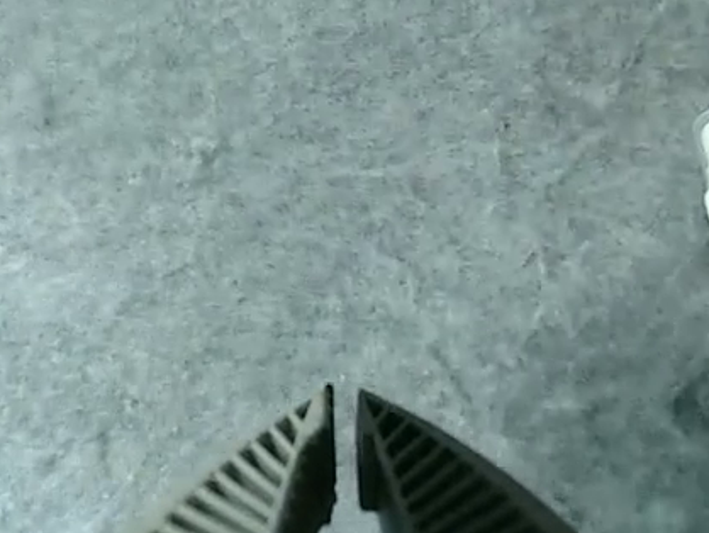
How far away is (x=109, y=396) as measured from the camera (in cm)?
22.9

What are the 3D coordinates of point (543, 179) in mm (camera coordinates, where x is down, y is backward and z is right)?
(-25, -215, 54)

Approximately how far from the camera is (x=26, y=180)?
0.269 metres

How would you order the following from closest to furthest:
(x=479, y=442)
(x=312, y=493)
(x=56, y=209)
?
(x=312, y=493)
(x=479, y=442)
(x=56, y=209)

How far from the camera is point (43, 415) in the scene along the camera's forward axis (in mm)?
232

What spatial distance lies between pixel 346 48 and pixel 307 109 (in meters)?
0.024

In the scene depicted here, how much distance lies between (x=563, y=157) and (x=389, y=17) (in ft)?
0.252

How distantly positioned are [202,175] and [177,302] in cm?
4.3

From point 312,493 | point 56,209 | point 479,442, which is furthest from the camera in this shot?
point 56,209

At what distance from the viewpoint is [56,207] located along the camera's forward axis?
26.1 centimetres

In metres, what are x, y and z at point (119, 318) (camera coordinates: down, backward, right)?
(0.016, -0.239, -0.071)

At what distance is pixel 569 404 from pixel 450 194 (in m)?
0.070

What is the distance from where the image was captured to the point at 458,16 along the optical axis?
0.242 m

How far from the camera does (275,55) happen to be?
0.845 ft

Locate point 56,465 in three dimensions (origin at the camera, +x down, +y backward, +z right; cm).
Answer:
(5.7, -22.4, -8.4)

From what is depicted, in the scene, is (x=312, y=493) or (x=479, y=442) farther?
(x=479, y=442)

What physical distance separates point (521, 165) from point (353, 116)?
0.184ft

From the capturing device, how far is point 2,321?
0.822ft

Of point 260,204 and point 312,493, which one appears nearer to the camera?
point 312,493

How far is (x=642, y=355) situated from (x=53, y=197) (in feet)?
0.631

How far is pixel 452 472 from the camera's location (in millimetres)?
107

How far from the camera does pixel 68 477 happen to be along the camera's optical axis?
0.728ft

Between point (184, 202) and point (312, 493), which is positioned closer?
point (312, 493)
